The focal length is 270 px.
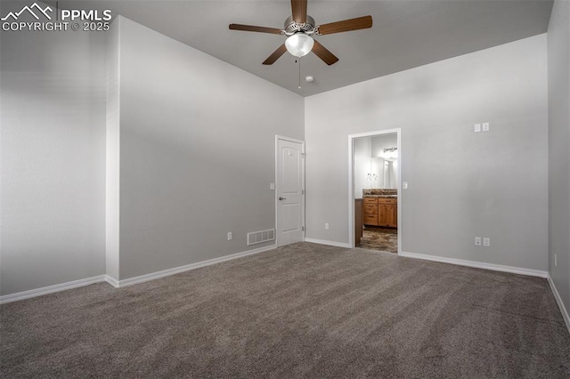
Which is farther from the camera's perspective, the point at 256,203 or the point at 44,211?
the point at 256,203

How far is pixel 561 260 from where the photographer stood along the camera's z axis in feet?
8.13

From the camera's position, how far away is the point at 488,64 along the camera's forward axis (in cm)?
379

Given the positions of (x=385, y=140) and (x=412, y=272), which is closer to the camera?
(x=412, y=272)

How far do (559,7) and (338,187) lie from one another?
11.7ft

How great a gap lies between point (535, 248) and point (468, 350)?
251 cm

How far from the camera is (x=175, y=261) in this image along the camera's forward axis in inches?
140

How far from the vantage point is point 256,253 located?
468cm

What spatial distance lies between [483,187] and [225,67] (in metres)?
4.16

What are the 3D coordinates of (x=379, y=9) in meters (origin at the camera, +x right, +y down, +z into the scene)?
(1.02, -1.94, 2.94)

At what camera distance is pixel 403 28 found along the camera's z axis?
10.8 feet

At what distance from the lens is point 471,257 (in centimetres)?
389

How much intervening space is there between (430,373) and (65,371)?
7.23 feet

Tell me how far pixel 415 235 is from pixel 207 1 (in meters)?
4.26

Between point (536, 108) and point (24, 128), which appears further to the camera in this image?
point (536, 108)

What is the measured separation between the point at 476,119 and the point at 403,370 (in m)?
3.65

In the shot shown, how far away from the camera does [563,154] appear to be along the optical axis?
2391 millimetres

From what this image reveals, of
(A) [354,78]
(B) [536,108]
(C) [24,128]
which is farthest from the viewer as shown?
(A) [354,78]

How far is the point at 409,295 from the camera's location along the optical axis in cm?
282

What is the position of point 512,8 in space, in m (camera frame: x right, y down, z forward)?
(2.44, -1.94, 2.92)

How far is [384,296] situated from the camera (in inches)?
110

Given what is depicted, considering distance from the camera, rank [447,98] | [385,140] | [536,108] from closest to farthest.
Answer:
[536,108] < [447,98] < [385,140]

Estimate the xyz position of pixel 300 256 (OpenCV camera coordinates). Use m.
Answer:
(0.25, 1.10, 4.45)
